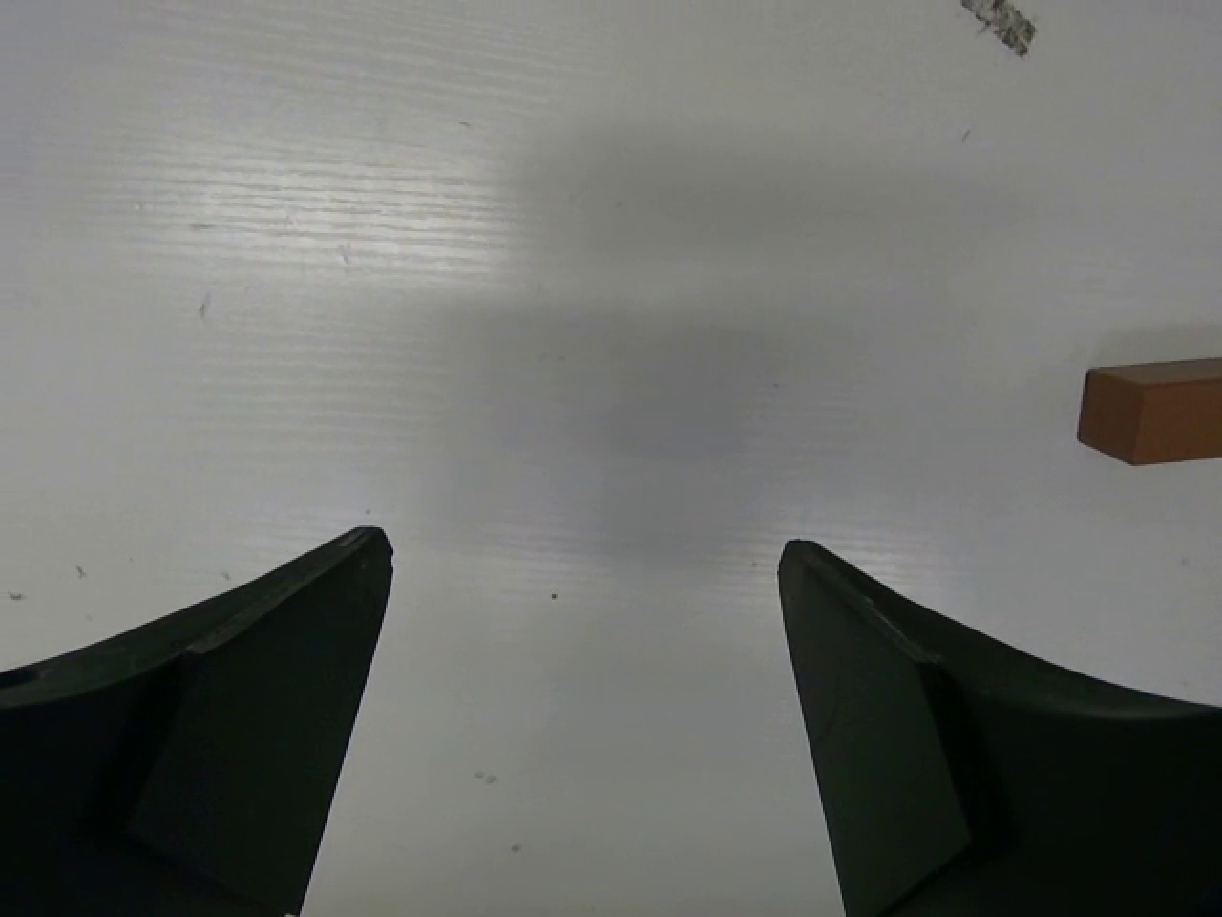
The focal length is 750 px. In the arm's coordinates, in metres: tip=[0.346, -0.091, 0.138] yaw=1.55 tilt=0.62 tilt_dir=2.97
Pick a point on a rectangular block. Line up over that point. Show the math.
Rectangular block: at (1156, 411)
Going straight down, the gripper lands at: (559, 418)
Offset right in the image ≈ 0.205 m
Offset up in the image ≈ 0.005 m
Image right, in the arm's axes = (cos(yaw), sin(yaw)) = (cos(1.55), sin(1.55)) = (0.021, 1.000)
Image up, in the arm's axes = (-sin(yaw), cos(yaw)) = (-1.000, 0.021)
Move = offset right * image right + offset up * image up = 0.205 * (0.021, 1.000) + 0.005 * (-1.000, 0.021) = (-0.001, 0.205) m
New position = tip + move = (0.346, -0.091) + (-0.001, 0.205) = (0.345, 0.114) m
Distance to move = sqrt((-0.001)^2 + 0.205^2) = 0.205 m
Lined up to begin with (within 0.02 m)? 0.205 >= 0.02, so no
